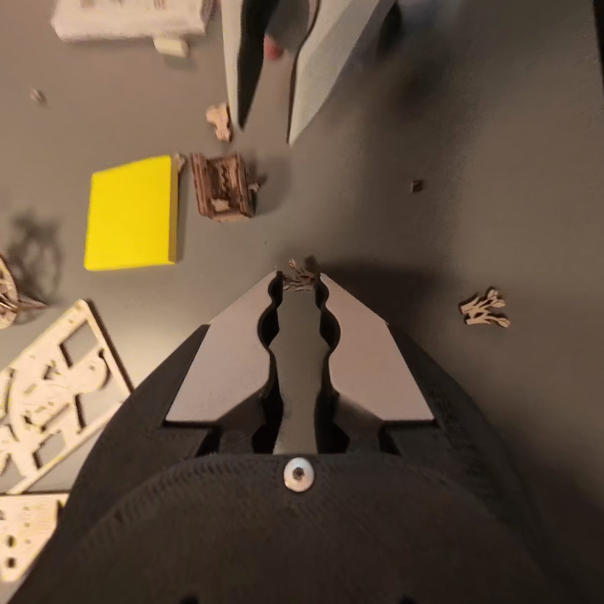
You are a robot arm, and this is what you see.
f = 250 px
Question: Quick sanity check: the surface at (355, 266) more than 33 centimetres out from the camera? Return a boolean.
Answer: false

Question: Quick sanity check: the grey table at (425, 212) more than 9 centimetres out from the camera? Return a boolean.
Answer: true

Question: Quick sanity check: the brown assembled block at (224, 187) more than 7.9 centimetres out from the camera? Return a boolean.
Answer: true

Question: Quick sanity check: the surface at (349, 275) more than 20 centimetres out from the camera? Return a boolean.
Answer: false

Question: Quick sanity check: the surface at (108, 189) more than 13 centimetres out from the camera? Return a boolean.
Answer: true

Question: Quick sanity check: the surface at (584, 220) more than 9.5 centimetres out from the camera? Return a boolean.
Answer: true

